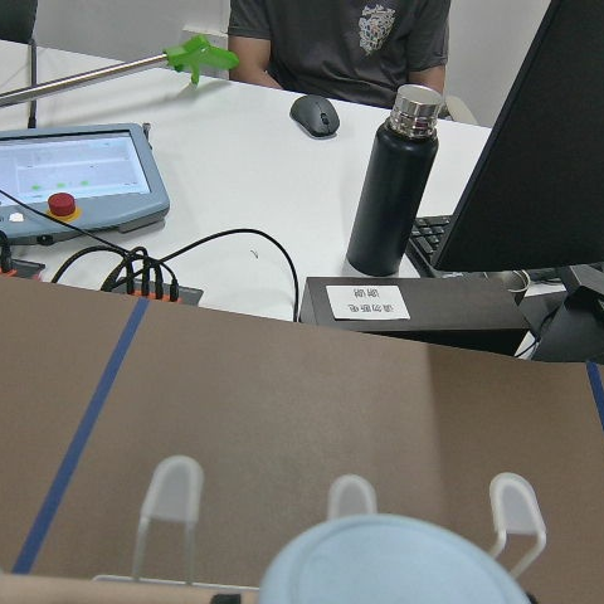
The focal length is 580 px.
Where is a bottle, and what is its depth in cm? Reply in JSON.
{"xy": [388, 189], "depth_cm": 65.1}
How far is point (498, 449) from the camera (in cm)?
44.7
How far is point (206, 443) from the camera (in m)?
0.411
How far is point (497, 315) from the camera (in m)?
0.615
